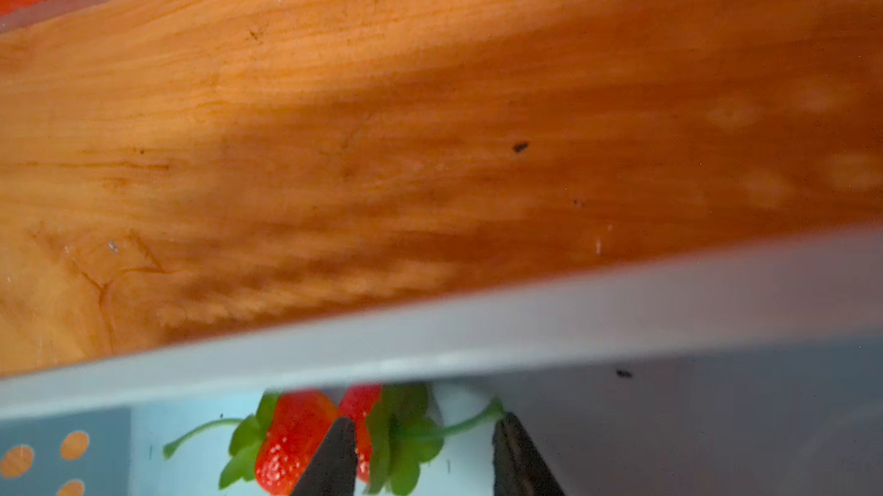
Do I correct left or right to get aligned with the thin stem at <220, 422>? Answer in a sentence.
The side of the gripper that the thin stem at <220, 422> is on is the left.

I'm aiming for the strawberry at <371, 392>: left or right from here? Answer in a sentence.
Compared with the jaws, the strawberry at <371, 392> is off to the left.

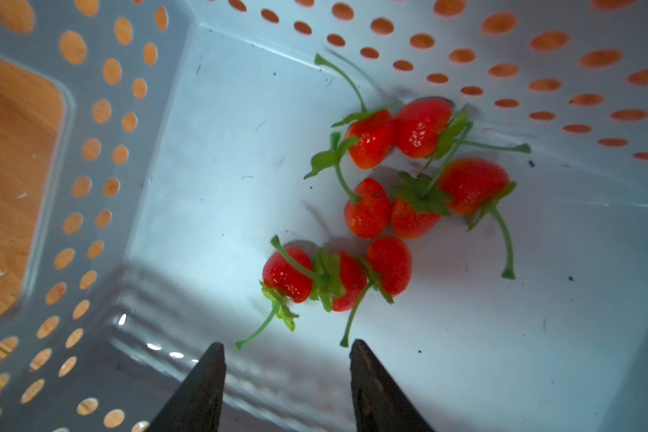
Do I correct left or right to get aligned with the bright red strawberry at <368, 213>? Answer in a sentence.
The side of the gripper that the bright red strawberry at <368, 213> is on is the right.

